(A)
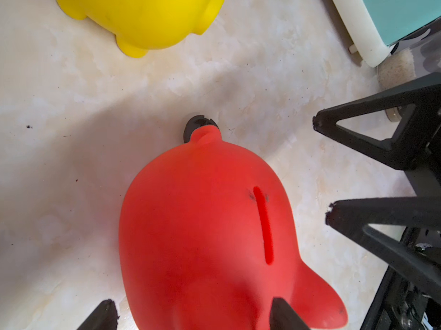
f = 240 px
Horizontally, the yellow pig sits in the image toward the left.
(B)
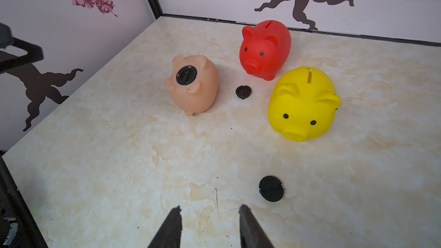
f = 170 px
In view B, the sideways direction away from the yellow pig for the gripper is left.
